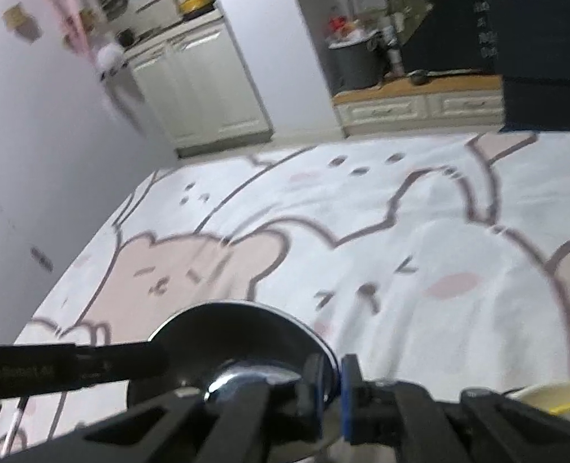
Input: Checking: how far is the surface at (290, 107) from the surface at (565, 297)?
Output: My estimate is 219.8 cm.
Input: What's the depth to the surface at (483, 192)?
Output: 44.1 cm or so.
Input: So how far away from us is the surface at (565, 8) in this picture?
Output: Approximately 75.7 cm.
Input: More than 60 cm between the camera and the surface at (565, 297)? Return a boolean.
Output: false
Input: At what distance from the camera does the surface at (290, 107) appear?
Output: 234.9 cm.
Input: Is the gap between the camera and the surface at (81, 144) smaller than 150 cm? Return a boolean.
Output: true
